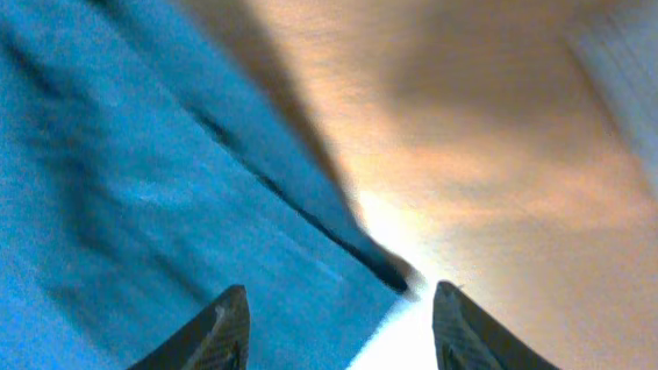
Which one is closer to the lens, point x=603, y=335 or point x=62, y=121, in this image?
point x=603, y=335

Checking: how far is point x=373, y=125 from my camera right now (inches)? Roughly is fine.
roughly 8 inches

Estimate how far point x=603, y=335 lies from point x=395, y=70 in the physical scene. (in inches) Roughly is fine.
roughly 7 inches

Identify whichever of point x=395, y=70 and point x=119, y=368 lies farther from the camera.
point x=119, y=368

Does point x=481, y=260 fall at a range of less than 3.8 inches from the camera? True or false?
false

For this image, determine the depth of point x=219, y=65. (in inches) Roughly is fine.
roughly 8 inches

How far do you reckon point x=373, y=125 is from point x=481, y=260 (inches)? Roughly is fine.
roughly 3 inches

